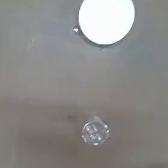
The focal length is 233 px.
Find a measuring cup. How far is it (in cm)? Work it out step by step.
Position in the image: (96, 131)
Opposite edges: (86, 143), (104, 121)
Span in the image = √((104 − 86)² + (143 − 121)²) = 28 px
True span ≈ 7.4 cm
Depth = focal length × true span ÷ span in the image = 233 × 7.4 ÷ 28 = 61.6 cm
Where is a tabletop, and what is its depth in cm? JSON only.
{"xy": [36, 161], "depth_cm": 63.0}
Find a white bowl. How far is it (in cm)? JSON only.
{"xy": [107, 15], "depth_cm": 53.4}
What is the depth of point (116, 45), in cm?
55.8
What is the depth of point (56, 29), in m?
0.558
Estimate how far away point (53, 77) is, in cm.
58.2
